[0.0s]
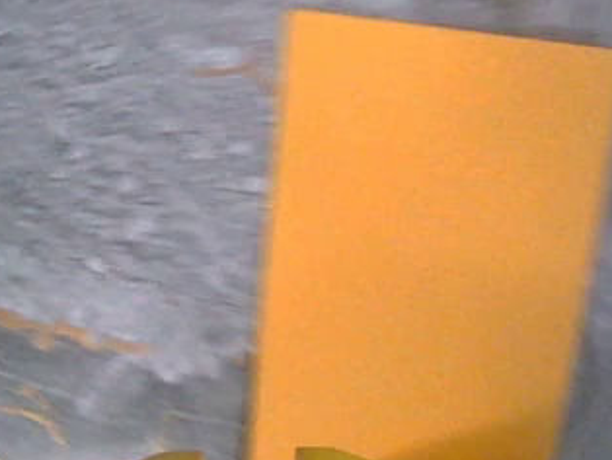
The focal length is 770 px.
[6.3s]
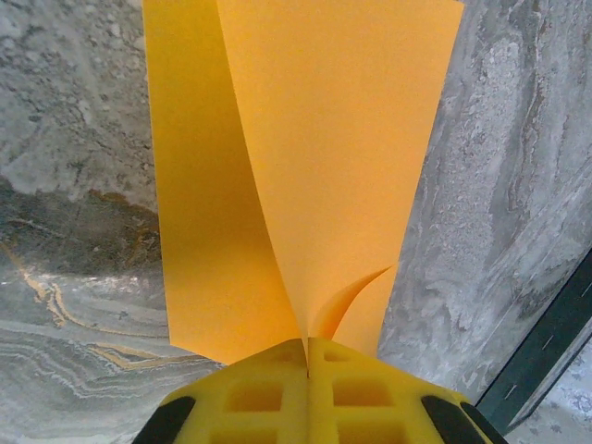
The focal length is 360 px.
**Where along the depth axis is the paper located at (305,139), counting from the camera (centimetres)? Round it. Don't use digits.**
ten centimetres

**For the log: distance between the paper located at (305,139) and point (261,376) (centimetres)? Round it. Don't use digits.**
six centimetres

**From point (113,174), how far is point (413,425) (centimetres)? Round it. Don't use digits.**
seven centimetres

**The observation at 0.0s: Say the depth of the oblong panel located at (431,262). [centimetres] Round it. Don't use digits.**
seventeen centimetres

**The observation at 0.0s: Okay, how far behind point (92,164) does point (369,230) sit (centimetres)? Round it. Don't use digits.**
four centimetres

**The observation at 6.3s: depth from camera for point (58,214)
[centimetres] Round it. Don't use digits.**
seven centimetres

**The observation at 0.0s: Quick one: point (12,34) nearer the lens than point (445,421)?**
yes

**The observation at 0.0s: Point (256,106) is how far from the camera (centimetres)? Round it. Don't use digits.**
thirteen centimetres

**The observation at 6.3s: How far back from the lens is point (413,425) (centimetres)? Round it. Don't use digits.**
five centimetres

